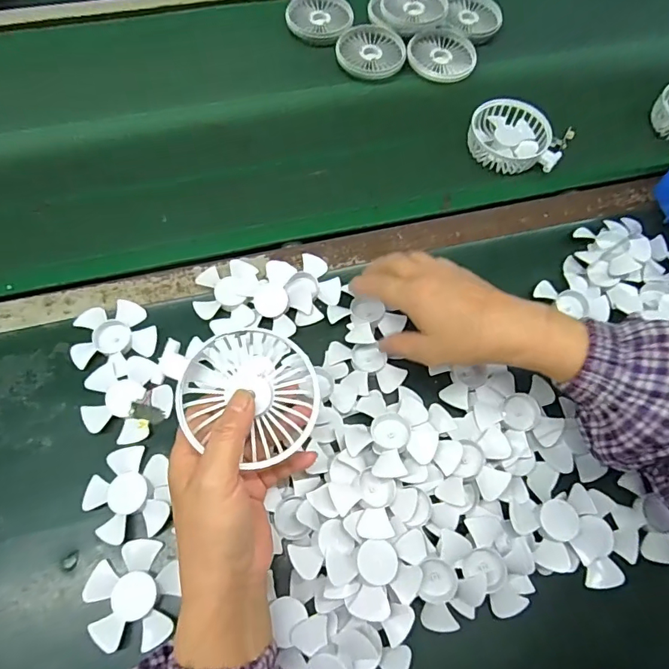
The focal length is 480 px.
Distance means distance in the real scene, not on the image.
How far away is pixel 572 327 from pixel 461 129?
0.35 m

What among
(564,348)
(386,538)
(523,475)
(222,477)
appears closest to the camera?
(222,477)

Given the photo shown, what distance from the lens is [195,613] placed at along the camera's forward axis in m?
0.27

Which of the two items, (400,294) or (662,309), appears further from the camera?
(662,309)

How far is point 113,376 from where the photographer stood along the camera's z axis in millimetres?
418

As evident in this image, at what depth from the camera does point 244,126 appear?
0.60 metres

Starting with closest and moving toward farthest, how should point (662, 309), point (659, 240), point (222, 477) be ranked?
1. point (222, 477)
2. point (662, 309)
3. point (659, 240)

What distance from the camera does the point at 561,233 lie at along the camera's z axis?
1.703ft

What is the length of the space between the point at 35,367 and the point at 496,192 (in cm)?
50.7

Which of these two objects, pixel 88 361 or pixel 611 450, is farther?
pixel 88 361

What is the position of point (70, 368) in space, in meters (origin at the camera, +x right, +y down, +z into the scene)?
(-0.234, 0.030, 0.423)

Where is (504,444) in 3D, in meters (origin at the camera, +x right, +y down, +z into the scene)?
(0.139, 0.091, 0.391)

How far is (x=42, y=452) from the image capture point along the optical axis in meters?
0.40

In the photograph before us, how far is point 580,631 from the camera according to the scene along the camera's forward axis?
376 millimetres

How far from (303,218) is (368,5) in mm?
340

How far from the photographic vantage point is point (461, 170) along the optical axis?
1.877 feet

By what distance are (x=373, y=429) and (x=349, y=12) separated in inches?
23.48

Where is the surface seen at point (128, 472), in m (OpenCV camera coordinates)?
(-0.167, 0.112, 0.387)

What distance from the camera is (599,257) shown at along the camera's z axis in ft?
1.61

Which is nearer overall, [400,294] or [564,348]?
[564,348]

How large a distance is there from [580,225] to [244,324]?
1.223 feet

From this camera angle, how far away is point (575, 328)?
0.34 meters

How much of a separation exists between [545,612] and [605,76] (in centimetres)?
63.1
